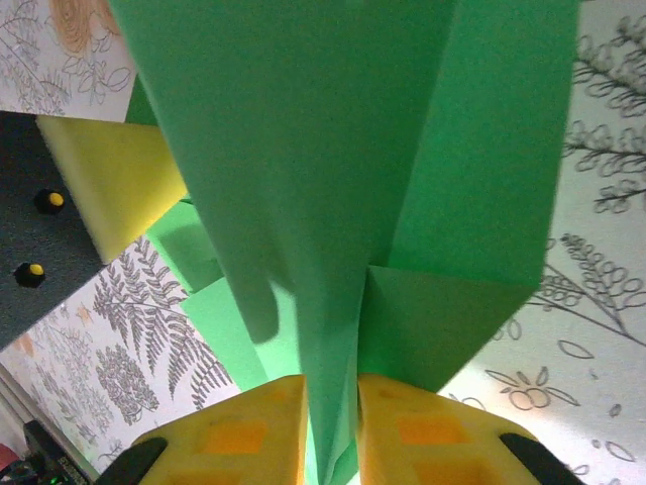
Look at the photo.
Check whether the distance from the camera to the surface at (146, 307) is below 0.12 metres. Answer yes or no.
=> No
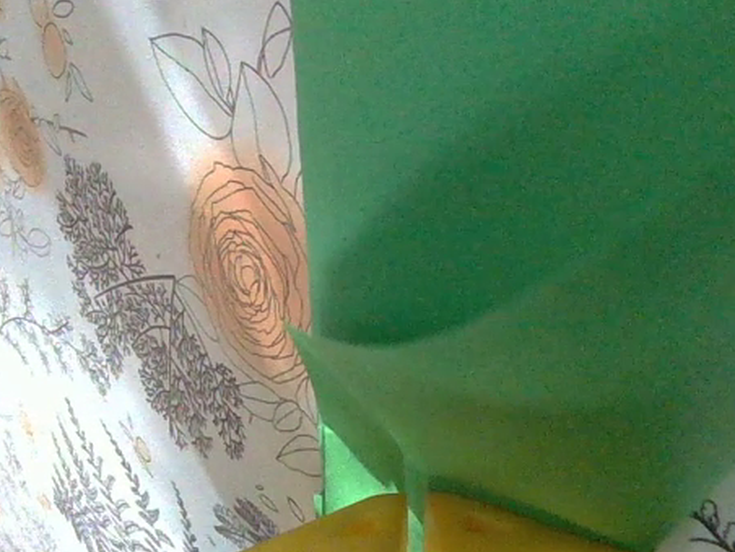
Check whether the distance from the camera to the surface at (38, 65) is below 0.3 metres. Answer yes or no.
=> Yes
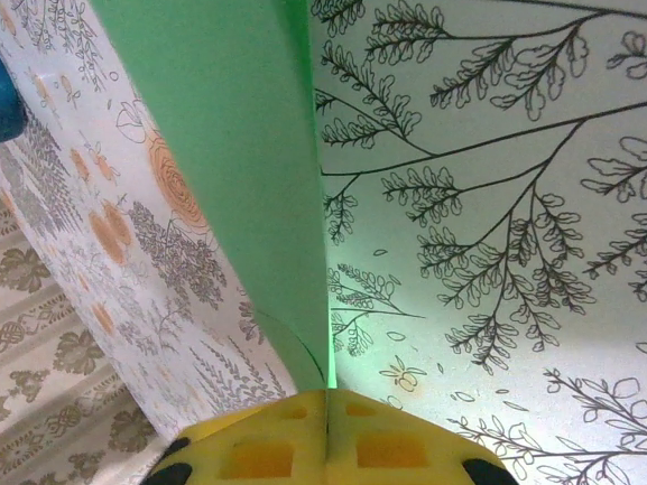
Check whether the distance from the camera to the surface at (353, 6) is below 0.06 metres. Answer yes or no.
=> No
